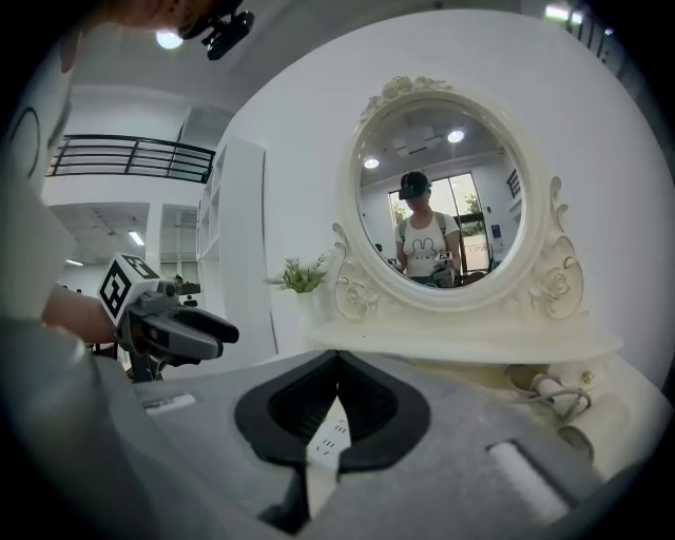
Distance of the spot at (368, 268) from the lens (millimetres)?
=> 433 millimetres
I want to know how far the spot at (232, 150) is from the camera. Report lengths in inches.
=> 27.8 inches
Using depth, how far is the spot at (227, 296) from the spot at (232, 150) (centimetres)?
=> 84.8 centimetres
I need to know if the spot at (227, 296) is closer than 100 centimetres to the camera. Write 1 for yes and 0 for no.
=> 1
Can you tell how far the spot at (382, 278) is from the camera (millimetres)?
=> 412 millimetres
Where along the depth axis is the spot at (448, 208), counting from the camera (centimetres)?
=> 34.5 centimetres
